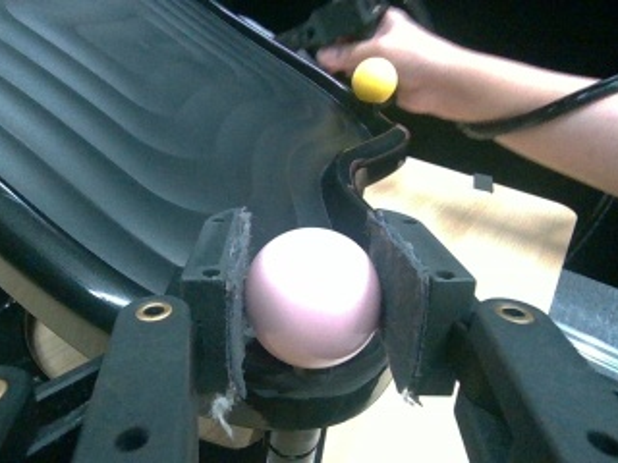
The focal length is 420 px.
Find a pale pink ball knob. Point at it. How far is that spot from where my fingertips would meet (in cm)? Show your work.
Where the fingertips would meet: at (306, 259), depth ≈ 11.4 cm
Pale pink ball knob: at (302, 334), depth ≈ 8.0 cm
Forward = object depth - fingertip depth = 8.0 - 11.4 = -3.4 cm
Right of the fingertips ≈ -0.4 cm
Down from the fingertips ≈ 1.2 cm
Total distance = √(forward² + right² + down²) = √((-3.4)² + (-0.4)² + 1.2²) = 3.6 cm
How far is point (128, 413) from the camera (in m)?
0.051
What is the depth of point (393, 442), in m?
0.210
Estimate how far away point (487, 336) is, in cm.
6.3
